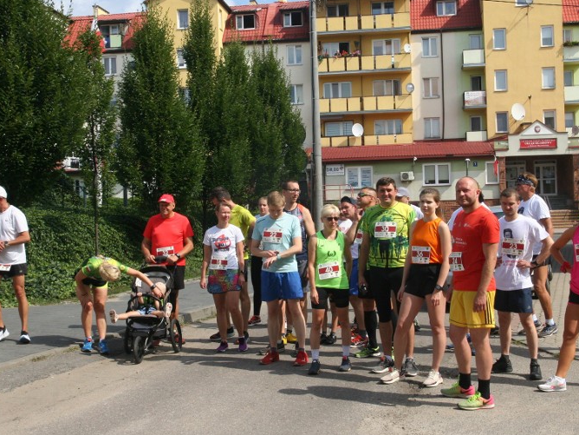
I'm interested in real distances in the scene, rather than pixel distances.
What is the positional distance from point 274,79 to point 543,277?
28399 millimetres

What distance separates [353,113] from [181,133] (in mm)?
34511

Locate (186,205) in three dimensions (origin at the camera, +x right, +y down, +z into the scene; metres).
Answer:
(-3.00, -0.35, 21.34)

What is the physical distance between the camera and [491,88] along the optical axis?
51607mm

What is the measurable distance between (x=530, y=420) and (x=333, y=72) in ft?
161

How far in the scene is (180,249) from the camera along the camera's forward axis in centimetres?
998

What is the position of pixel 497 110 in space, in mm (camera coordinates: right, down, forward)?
(14719, -7528, 51541)

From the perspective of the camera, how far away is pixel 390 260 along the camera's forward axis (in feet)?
25.2

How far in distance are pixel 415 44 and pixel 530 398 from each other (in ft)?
164

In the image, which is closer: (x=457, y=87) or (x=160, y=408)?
(x=160, y=408)

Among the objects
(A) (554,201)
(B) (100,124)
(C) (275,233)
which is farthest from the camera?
(A) (554,201)

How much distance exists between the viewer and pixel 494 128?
51.6 metres

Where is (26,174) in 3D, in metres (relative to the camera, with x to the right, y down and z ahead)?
(-5.00, -0.82, 13.90)

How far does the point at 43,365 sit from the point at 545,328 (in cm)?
644

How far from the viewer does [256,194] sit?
31.3 metres

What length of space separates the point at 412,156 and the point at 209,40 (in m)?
26.7

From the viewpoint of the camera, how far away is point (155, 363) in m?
8.74

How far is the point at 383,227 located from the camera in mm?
7697

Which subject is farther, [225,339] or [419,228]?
[225,339]

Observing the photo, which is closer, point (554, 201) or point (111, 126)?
point (111, 126)

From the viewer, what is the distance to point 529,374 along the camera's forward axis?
756cm

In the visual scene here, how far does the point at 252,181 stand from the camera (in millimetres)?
31491

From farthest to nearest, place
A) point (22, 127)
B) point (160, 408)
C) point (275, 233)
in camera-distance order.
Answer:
point (22, 127)
point (275, 233)
point (160, 408)
